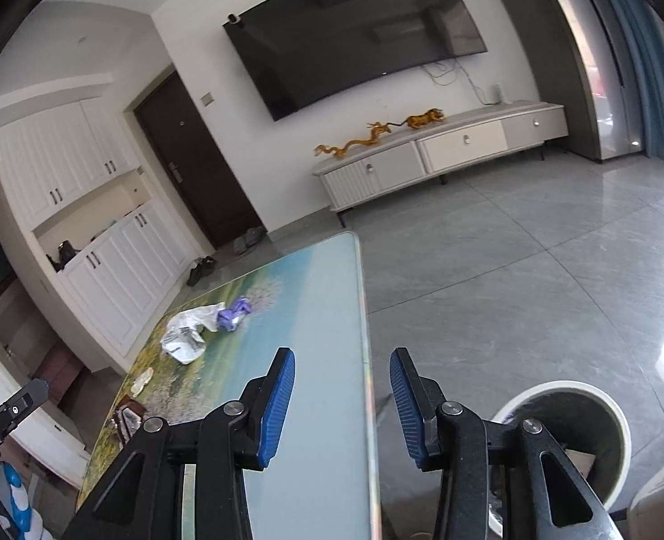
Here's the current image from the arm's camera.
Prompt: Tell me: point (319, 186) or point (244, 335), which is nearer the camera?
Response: Point (244, 335)

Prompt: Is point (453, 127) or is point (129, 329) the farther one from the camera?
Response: Point (129, 329)

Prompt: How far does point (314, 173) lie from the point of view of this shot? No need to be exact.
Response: 1.6 m

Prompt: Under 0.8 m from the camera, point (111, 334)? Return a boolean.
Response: False

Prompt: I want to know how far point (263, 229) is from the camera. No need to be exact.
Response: 2.5 m

